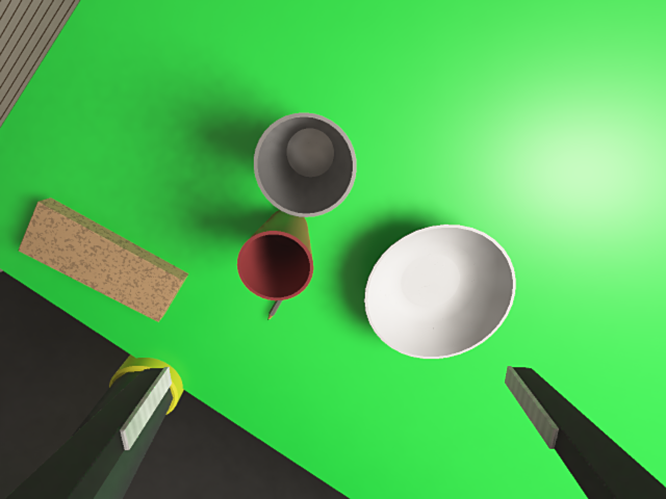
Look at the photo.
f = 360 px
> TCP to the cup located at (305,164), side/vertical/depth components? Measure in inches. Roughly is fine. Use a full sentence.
For the jaws to reach the cup located at (305,164), they need to travel 1 inch to the left, 1 inch up and 12 inches forward.
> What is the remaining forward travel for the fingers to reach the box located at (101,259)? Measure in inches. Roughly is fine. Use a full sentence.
Only counting the approach direction, the box located at (101,259) is forward of the fingertip plane by 12 inches.
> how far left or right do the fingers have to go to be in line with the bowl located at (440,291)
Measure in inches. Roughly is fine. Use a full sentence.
For the fingers to line up with the bowl located at (440,291), the hand should shift 5 inches to the right.
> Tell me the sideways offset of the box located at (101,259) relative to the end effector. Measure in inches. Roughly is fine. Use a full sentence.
The horizontal offset in the image from the tool tip to the box located at (101,259) is 10 inches to the left.
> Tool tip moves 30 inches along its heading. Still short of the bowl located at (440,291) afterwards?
No
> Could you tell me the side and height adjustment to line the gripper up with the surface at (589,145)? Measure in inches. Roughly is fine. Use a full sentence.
The alignment correction needed for the surface at (589,145) in the tool frame is 11 inches to the right and 2 inches up.
